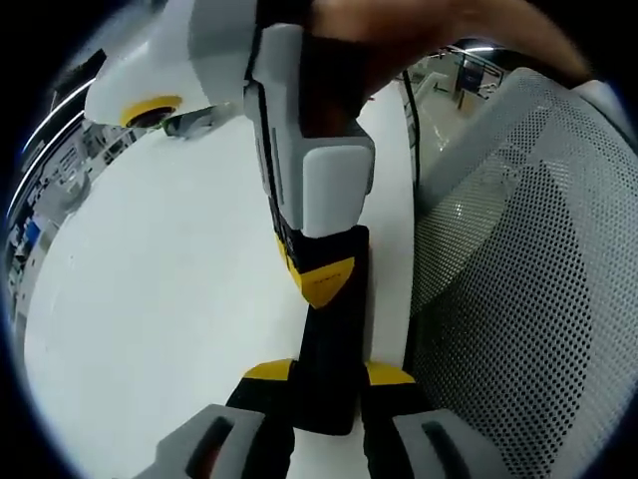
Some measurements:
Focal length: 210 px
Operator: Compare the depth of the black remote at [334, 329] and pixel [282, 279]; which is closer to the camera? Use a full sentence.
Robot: Of the black remote at [334, 329] and pixel [282, 279], the one in front from the camera's view is the black remote at [334, 329].
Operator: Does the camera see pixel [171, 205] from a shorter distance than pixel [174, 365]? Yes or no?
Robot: No.
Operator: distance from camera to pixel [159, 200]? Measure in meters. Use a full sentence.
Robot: The distance between the lens and pixel [159, 200] is 0.228 meters.
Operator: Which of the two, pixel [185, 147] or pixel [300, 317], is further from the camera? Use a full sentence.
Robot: Given pixel [185, 147] and pixel [300, 317], the farther one from the lens is pixel [185, 147].
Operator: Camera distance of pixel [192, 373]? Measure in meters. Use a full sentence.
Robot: The scene depth at pixel [192, 373] is 0.111 meters.
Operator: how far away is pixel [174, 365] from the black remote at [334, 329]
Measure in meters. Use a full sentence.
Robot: The distance from the black remote at [334, 329] to pixel [174, 365] is 0.128 meters.
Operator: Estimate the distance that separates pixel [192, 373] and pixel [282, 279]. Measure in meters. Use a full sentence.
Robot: The estimated distance from pixel [282, 279] to pixel [192, 373] is 0.103 meters.
